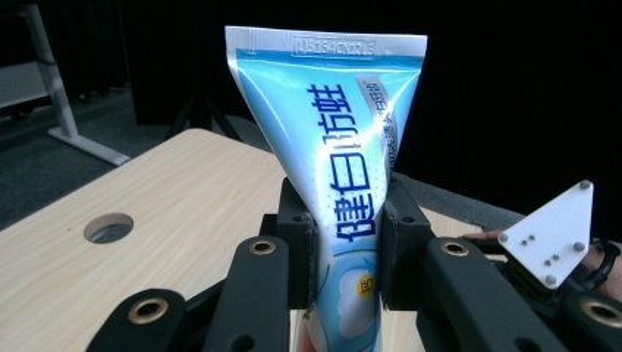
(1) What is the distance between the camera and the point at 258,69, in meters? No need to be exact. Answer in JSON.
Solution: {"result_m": 0.09}
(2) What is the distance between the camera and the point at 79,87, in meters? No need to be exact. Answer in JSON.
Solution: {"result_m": 2.04}
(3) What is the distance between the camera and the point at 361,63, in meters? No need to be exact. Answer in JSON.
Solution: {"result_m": 0.10}
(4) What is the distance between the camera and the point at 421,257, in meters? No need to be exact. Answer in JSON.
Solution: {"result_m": 0.07}
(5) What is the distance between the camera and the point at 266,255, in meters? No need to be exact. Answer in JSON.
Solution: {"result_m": 0.07}
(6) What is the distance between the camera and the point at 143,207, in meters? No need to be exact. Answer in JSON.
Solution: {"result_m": 0.40}
